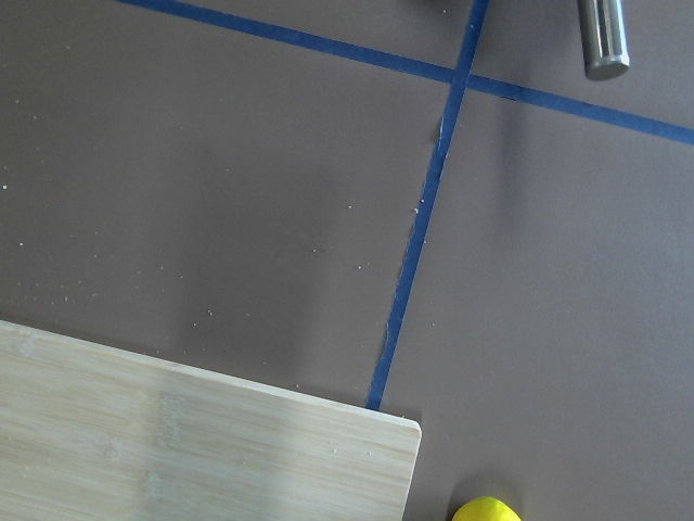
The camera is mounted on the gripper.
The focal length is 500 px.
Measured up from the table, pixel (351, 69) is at 0 millimetres.
